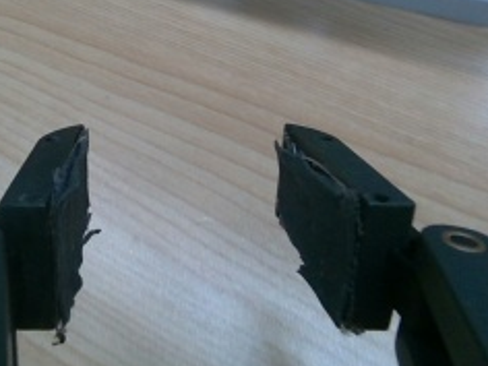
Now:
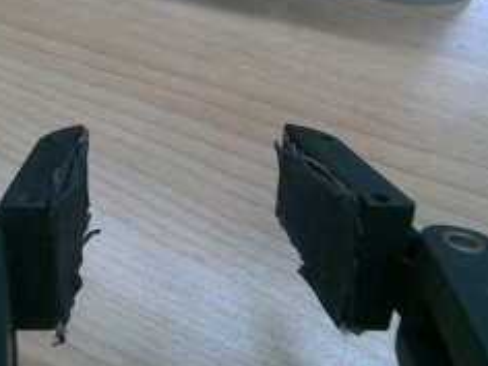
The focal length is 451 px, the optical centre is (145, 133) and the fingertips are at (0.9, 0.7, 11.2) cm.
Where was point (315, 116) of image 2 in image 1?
[366, 145]
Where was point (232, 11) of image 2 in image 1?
[274, 23]
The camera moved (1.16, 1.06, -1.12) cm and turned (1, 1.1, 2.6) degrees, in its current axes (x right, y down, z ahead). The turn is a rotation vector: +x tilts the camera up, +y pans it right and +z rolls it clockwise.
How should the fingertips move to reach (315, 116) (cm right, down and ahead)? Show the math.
Same point in image 1: (366, 145)
Lens distortion: small
Corrected for the turn = (366, 145) rotated by (-1, -1.1, -2.6) degrees = (356, 143)
Parallax in x = 356 − 315 = 41 px
Pixels from centre = 356 − 145 = 211 px
Depth = (focal length × move right − pixels from centre × move ahead) ÷ parallax = (451 × 1.16 − 211 × (-1.12)) ÷ 41 = (523.16 − (-236.32)) ÷ 41 = 759.48 ÷ 41 = 18.5 cm
Right of the camera = (x − centre x) × depth ÷ focal length = (315 − 145) × 18.5 ÷ 451 = 7.0 cm
Down from the camera = (y − centre y) × depth ÷ focal length = (116 − 133) × 18.5 ÷ 451 = -0.7 cm
Offset = (right, down, depth) − fingertips = (7.0, -0.7, 18.5) − (0.9, 0.7, 11.2) = (6.1, -1.4, 7.3) cm
Is that point where the fingertips would close? no
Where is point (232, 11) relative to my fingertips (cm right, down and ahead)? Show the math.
Same point in image 1: (274, 23)
Lens distortion: small
Corrected for the turn = (274, 23) rotated by (-1, -1.1, -2.6) degrees = (259, 26)
Parallax in x = 259 − 232 = 27 px
Pixels from centre = 259 − 145 = 114 px
Depth = (focal length × move right − pixels from centre × move ahead) ÷ parallax = (451 × 1.16 − 114 × (-1.12)) ÷ 27 = (523.16 − (-127.68)) ÷ 27 = 650.84 ÷ 27 = 24.1 cm
Right of the camera = (x − centre x) × depth ÷ focal length = (232 − 145) × 24.1 ÷ 451 = 4.6 cm
Down from the camera = (y − centre y) × depth ÷ focal length = (11 − 133) × 24.1 ÷ 451 = -6.5 cm
Offset = (right, down, depth) − fingertips = (4.6, -6.5, 24.1) − (0.9, 0.7, 11.2) = (3.7, -7.2, 12.9) cm
Is that point where the fingertips would close? no
